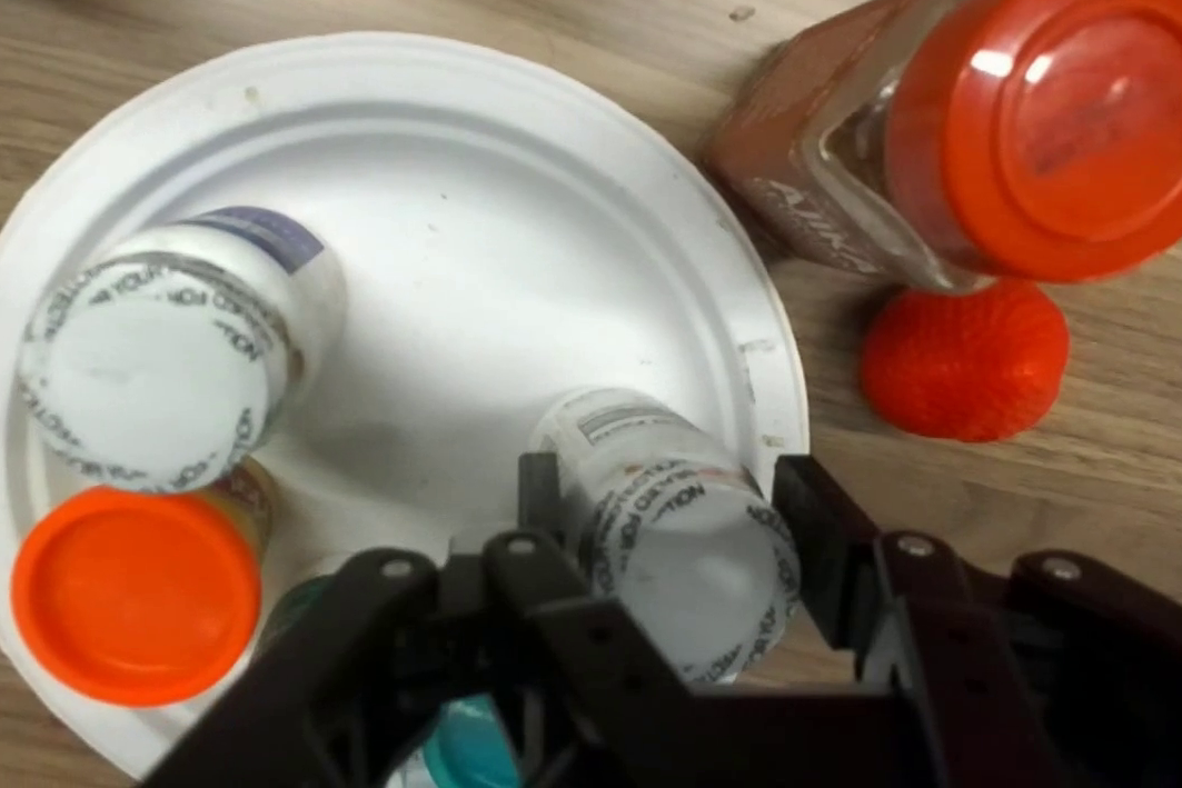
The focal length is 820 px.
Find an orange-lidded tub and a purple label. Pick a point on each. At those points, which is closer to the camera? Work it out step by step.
Orange-lidded tub: at (137, 594), depth ~ 17.7 cm
Purple label: at (150, 376), depth ~ 13.2 cm
Comparison: 13.2 < 17.7
Closer to the camera: purple label
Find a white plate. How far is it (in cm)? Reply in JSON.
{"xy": [385, 61], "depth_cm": 18.4}
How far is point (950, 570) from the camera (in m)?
0.119
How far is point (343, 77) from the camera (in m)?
0.184
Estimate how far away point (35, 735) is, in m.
0.244
